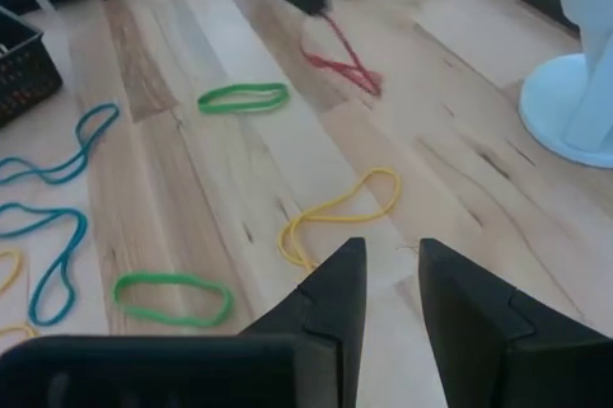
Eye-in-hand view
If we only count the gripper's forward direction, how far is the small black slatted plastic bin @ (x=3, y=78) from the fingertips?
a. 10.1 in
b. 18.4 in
a.
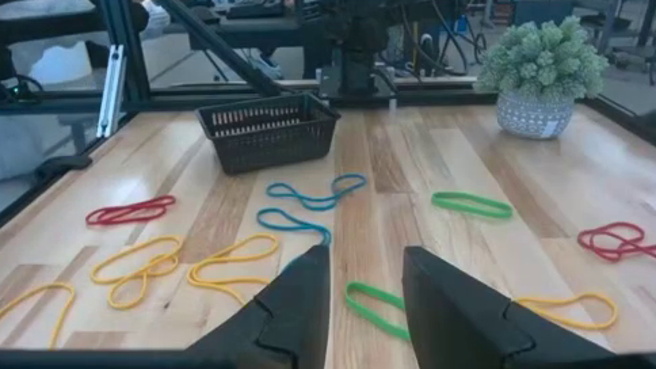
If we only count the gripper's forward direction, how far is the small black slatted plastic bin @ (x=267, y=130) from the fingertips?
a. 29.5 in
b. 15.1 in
b.
